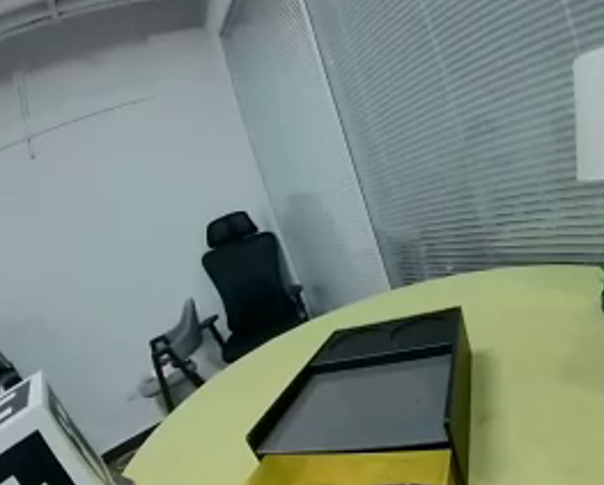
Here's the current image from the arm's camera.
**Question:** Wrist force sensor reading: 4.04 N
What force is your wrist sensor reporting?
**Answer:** My wrist sensor is reporting a force of 4.04 N.

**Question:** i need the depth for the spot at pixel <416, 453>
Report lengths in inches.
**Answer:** 9.2 in

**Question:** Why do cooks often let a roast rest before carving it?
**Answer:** Resting lets the juices settle back into the meat, so less is lost when it's cut.

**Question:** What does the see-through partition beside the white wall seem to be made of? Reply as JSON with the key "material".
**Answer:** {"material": "glass"}

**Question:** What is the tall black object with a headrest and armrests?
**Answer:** An office chair.

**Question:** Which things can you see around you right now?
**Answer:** I can see a table, a box-like tray, two chairs, a black-and-white patterned block, a wall and window blinds.

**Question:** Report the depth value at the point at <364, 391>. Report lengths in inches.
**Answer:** 13.7 in

